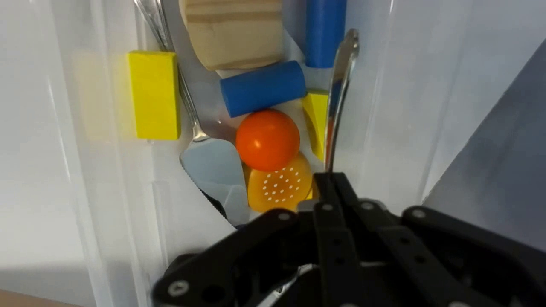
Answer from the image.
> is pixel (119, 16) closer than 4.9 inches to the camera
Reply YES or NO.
NO
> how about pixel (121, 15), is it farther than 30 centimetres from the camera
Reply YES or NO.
NO
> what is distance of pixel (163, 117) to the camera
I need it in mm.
238 millimetres
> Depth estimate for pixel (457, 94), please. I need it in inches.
14.0 inches
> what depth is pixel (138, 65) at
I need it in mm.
219 millimetres
